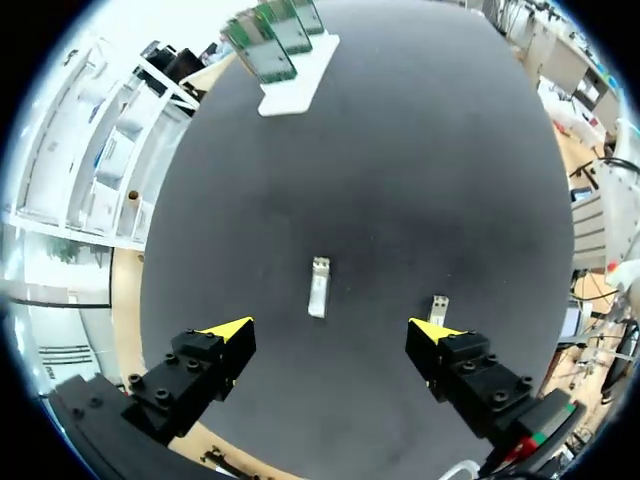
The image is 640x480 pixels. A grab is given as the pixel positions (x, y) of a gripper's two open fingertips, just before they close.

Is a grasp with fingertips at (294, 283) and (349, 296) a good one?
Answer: Yes

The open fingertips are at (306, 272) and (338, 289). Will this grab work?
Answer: Yes

